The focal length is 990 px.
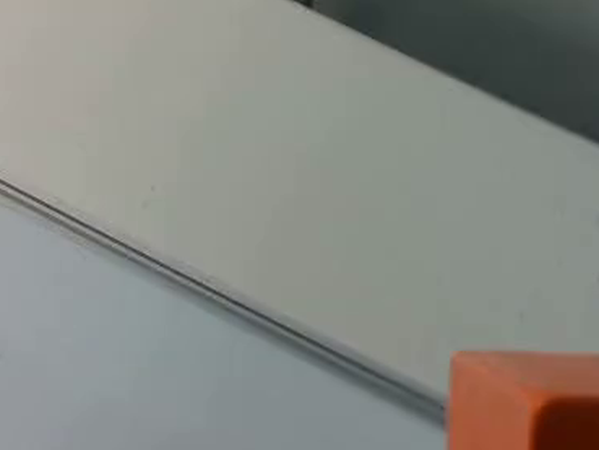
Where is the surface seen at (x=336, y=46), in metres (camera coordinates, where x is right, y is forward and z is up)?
(0.022, 0.606, 0.107)

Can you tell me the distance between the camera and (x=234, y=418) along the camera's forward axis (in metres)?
0.469

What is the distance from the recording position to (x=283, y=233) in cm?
53.4

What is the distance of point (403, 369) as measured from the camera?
496mm

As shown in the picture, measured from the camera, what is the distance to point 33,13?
1.952 feet

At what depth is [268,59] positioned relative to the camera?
596 mm

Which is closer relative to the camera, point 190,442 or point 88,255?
point 190,442

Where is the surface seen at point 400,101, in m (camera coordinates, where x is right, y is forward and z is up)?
(0.059, 0.589, 0.072)

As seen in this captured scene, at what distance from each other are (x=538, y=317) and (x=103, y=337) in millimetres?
226

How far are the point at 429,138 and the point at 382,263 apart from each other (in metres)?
0.090

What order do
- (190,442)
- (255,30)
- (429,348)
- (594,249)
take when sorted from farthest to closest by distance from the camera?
(255,30), (594,249), (429,348), (190,442)

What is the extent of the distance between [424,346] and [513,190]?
0.378 ft

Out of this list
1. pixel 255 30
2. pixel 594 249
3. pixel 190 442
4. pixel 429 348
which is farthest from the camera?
pixel 255 30

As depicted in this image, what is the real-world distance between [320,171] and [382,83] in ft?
0.247

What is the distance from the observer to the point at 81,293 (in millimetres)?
497

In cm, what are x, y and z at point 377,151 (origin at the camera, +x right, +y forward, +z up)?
(4.4, 56.8, 4.2)

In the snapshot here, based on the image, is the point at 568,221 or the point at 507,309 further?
the point at 568,221

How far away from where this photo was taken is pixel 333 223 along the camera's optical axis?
54.0cm

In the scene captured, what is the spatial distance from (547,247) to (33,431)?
0.943 feet

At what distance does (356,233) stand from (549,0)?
18.9 cm

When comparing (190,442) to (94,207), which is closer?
(190,442)

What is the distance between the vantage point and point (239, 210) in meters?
0.538

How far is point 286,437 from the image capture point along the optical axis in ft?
1.527
